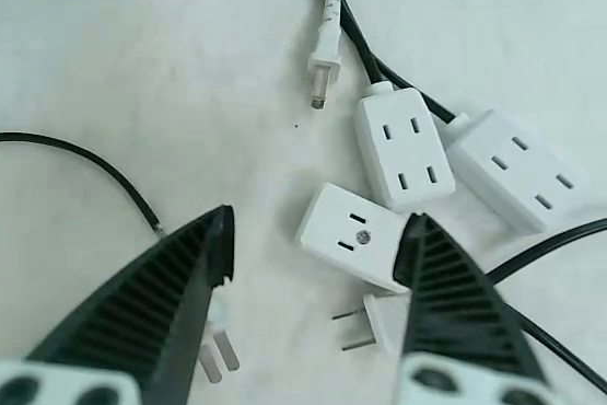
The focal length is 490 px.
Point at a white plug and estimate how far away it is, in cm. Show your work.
Pixel: (348, 231)
Opposite edges: (346, 270), (377, 206)
Span in pixels = √((377 − 346)² + (270 − 206)²) = 71 px
True span ≈ 2.8 cm
Depth = focal length × true span / span in pixels = 490 × 2.8 / 71 = 19.3 cm
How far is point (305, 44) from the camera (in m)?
0.235
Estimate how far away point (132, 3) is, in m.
0.247
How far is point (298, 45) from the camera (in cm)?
23.5
